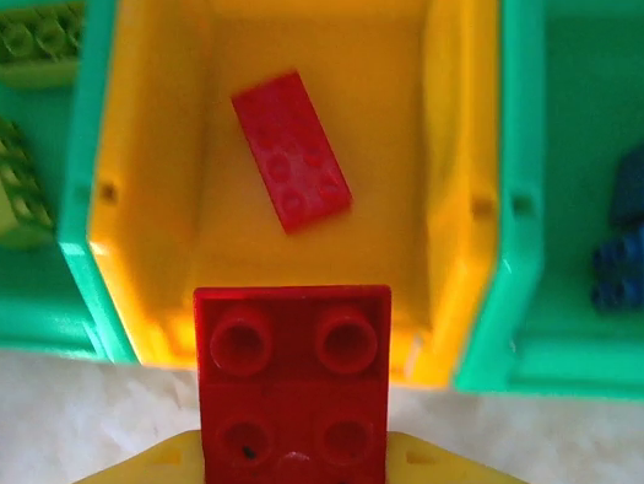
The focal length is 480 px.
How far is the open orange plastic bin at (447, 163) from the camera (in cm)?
14.5
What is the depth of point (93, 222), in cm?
14.9
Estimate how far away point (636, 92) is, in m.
0.210
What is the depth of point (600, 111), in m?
0.210
